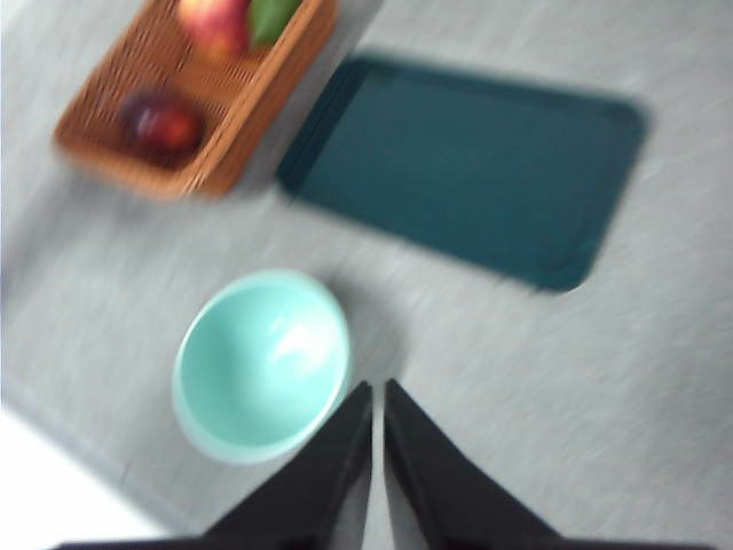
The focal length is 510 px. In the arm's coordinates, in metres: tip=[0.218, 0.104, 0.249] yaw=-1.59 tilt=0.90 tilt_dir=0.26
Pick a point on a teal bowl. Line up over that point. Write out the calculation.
Teal bowl: pixel (260, 375)
Spot straight below the gripper: (496, 486)
Offset right in the image ≈ -0.163 m
Offset up in the image ≈ 0.079 m
Image right, in the arm's axes = (cos(yaw), sin(yaw)) = (cos(-1.59), sin(-1.59)) = (-0.019, -1.000)
Image up, in the arm's axes = (-sin(yaw), cos(yaw)) = (1.000, -0.019)
Move = offset right * image right + offset up * image up = -0.163 * (-0.019, -1.000) + 0.079 * (1.000, -0.019) = (0.082, 0.161) m
Target = tip + move = (0.218, 0.104) + (0.082, 0.161) = (0.300, 0.265) m
Length of the move = sqrt(0.082^2 + 0.161^2) = 0.181 m
Lined up before moving (within 0.02 m)? 0.181 >= 0.02, so no
